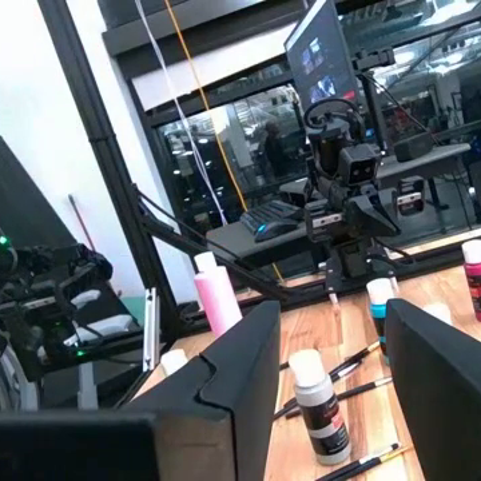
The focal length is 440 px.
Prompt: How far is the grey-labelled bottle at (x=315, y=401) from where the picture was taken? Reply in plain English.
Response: The depth at the grey-labelled bottle at (x=315, y=401) is 0.366 m.

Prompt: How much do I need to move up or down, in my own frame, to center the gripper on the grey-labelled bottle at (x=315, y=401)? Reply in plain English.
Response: In the gripper frame, the vertical correction needed to align with the grey-labelled bottle at (x=315, y=401) is 0.200 m down.

